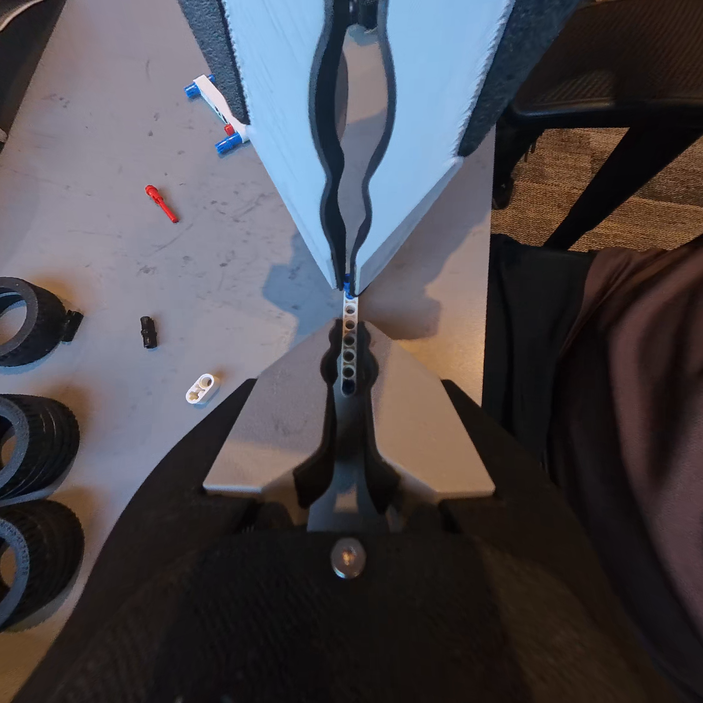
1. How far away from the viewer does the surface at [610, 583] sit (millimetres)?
The depth is 185 mm.
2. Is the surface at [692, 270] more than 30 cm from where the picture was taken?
No.
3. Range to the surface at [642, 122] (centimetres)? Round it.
I'd estimate 20 cm.
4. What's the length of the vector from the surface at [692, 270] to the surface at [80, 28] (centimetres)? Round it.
roughly 43 cm
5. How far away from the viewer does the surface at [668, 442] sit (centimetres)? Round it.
About 15 cm.
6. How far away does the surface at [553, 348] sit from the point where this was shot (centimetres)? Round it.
Approximately 24 cm.
